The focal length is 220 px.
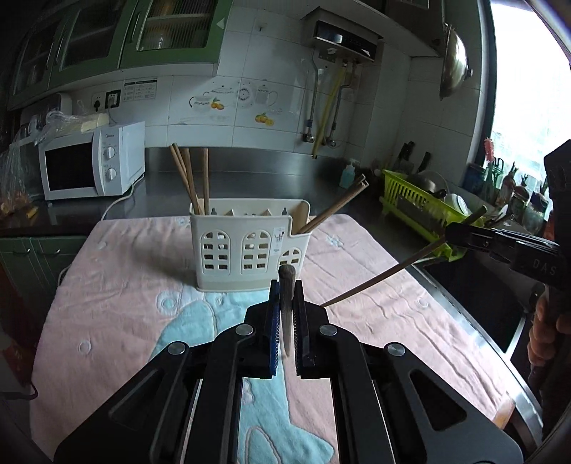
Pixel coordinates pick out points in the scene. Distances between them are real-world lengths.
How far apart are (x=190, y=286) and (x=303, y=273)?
0.725 ft

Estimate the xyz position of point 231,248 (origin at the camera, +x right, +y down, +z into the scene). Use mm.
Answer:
(-84, 27, 322)

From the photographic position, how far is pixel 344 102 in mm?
1056

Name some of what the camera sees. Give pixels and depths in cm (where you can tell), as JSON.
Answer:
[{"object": "white utensil holder", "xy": [246, 249], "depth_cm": 33.1}, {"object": "white microwave", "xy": [91, 165]}, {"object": "green dish rack", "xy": [424, 206], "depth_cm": 68.1}, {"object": "wooden chopstick", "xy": [286, 303]}]

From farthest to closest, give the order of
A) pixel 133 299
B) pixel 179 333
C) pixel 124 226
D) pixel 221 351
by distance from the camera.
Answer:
1. pixel 124 226
2. pixel 133 299
3. pixel 179 333
4. pixel 221 351

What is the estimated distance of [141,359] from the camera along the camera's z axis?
20.8 centimetres

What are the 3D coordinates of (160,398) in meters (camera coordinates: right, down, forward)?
(-0.037, 0.049, 0.042)

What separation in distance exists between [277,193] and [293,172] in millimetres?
365

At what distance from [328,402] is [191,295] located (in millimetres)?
269

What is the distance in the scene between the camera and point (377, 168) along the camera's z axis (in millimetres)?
1138

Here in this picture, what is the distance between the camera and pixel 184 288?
342mm

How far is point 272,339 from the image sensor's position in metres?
0.077

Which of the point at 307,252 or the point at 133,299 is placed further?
the point at 307,252

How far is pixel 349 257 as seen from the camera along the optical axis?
0.520 m

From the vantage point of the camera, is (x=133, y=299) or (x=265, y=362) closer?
(x=265, y=362)

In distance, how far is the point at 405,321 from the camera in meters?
0.349

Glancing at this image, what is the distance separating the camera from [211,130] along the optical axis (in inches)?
37.10

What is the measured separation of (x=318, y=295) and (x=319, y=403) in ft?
0.670
